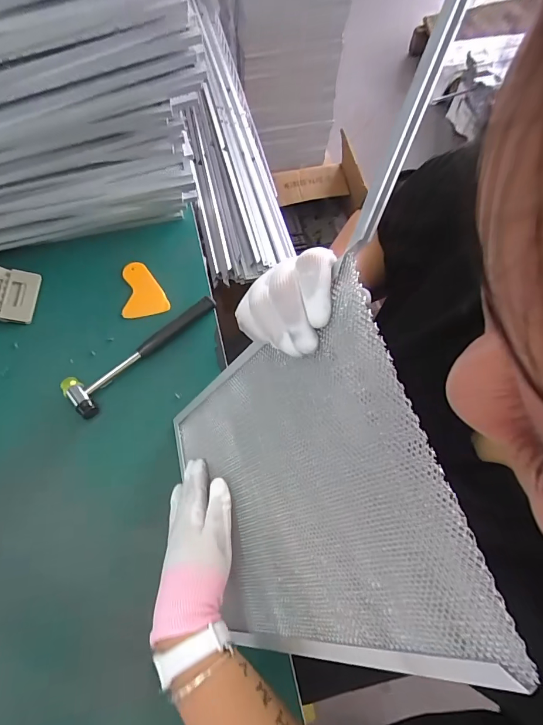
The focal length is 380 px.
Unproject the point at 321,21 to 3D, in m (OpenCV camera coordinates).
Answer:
(0.146, -1.035, 1.224)

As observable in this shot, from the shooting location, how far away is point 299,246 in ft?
3.913

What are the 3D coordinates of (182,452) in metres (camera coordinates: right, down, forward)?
(-0.118, 0.119, 0.486)

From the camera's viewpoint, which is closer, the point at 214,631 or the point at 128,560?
the point at 214,631

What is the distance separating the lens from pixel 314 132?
1.546m

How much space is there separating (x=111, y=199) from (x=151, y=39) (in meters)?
0.211

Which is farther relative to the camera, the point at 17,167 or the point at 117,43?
the point at 17,167

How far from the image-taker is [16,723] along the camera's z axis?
387mm

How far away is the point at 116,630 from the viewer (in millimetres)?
438

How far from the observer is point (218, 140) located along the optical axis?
0.924m

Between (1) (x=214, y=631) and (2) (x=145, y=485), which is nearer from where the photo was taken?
(1) (x=214, y=631)

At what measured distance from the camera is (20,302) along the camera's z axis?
1.868 ft

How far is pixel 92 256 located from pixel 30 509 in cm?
39.4

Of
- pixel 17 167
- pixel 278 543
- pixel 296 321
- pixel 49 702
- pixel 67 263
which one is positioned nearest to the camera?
pixel 296 321

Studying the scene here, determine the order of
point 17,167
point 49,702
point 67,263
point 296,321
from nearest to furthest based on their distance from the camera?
point 296,321, point 49,702, point 17,167, point 67,263

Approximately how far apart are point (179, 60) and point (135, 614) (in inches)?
25.79

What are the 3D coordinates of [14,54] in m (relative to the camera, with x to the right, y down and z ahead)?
(-0.251, -0.296, 0.375)

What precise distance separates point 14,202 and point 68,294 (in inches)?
5.50

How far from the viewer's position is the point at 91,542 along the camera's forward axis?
18.30 inches

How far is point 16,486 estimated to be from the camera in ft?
1.554

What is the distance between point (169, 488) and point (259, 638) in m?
0.240

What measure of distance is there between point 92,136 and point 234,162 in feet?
1.615

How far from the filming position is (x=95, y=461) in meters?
0.498
